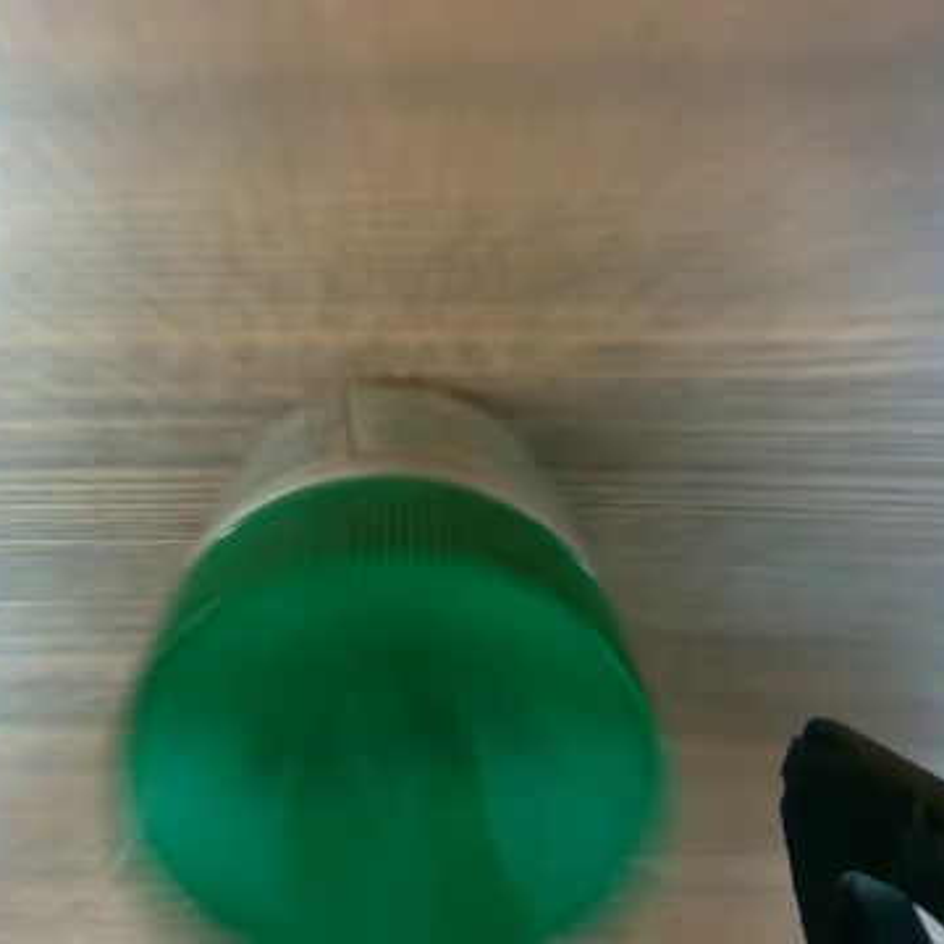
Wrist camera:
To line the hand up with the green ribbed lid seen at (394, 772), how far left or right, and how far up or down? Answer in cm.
0.5 centimeters right / 0.5 centimeters up
